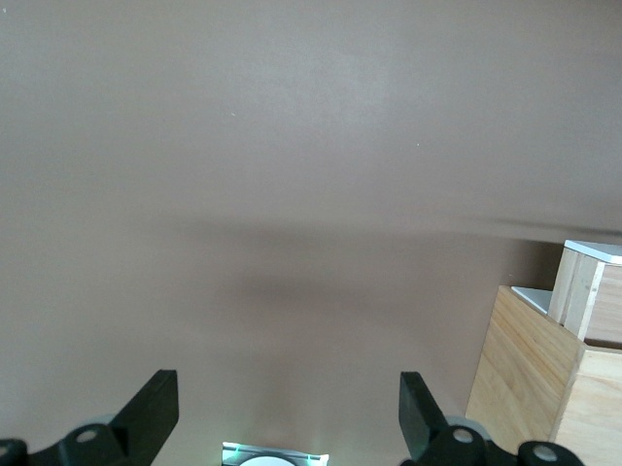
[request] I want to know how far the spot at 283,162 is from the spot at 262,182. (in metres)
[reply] About 0.043 metres, straight-line.
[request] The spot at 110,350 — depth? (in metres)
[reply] 0.647 metres from the camera.
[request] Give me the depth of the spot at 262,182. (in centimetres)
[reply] Roughly 57.4 centimetres.
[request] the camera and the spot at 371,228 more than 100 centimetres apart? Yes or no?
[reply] no
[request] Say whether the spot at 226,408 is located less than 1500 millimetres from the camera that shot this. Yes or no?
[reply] yes
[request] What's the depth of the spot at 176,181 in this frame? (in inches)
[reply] That's 22.6 inches.
